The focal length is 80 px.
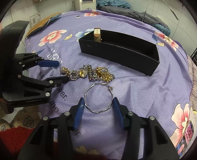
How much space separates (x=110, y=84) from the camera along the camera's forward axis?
14.0 centimetres

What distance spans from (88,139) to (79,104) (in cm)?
5.8

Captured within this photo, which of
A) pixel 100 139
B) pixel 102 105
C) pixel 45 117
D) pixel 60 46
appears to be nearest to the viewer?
pixel 45 117

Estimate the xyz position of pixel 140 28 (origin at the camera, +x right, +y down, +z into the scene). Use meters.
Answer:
(0.243, -0.295, 0.309)

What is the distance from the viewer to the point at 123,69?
15.9 centimetres

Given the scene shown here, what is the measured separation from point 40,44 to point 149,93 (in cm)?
44.5

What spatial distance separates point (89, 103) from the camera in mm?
123

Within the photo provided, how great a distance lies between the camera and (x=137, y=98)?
116 mm

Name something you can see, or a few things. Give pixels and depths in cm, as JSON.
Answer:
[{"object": "bedspread", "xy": [141, 93], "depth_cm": 12.1}]

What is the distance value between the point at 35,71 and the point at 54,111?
170mm

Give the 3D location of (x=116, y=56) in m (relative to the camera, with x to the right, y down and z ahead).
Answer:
(0.039, -0.051, 0.157)

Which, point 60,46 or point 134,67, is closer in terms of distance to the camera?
point 134,67

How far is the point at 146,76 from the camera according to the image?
14.2 cm

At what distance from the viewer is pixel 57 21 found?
0.456m

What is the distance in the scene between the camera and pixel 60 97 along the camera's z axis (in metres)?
0.133

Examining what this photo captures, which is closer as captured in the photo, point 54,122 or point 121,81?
point 54,122

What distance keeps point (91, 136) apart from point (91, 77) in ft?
0.354

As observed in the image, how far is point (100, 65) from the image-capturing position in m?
0.171
